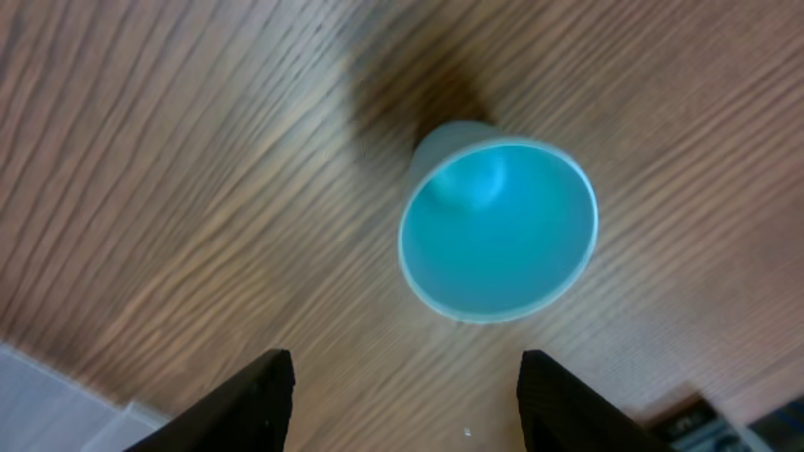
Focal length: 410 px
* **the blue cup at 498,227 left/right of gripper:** Right
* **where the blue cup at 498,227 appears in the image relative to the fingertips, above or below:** Above
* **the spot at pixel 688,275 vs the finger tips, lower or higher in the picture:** Higher
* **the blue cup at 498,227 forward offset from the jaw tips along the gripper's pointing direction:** 12.3 centimetres
